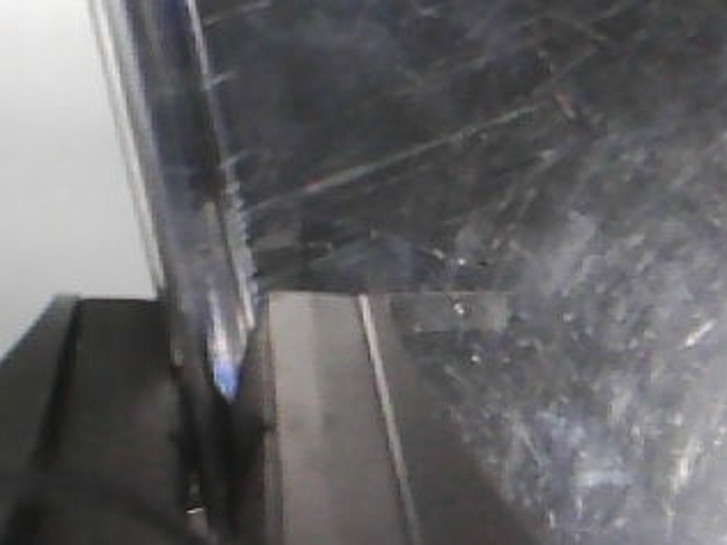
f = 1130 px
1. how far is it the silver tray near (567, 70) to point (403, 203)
approximately 3.1 centimetres
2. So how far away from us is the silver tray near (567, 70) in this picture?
approximately 17.3 centimetres
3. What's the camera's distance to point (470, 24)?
approximately 16.8 centimetres
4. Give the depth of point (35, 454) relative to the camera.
approximately 8.7 centimetres
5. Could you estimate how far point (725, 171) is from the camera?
approximately 18.2 centimetres
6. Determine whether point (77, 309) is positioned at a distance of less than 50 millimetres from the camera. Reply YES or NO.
NO
